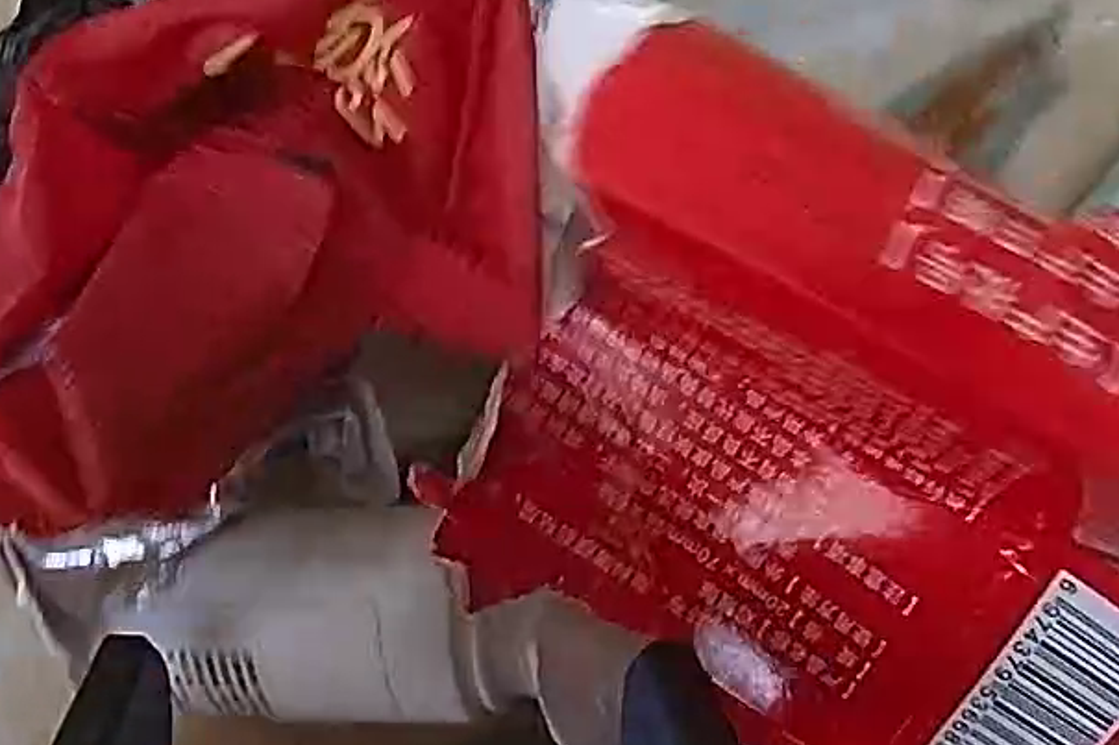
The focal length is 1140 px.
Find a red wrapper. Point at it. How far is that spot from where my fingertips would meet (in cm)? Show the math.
Where the fingertips would meet: pixel (401, 678), depth ~ 12.9 cm
Red wrapper: pixel (274, 161), depth ~ 12.7 cm
Forward = object depth - fingertip depth = 12.7 - 12.9 = -0.2 cm
Right of the fingertips ~ -1.4 cm
Down from the fingertips ~ -6.0 cm
Straight-line distance = sqrt(forward**2 + right**2 + down**2) = sqrt((-0.2)**2 + (-1.4)**2 + (-6.0)**2) = 6.2 cm
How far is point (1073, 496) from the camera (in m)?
0.09
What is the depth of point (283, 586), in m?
0.14
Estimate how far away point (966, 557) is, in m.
0.10
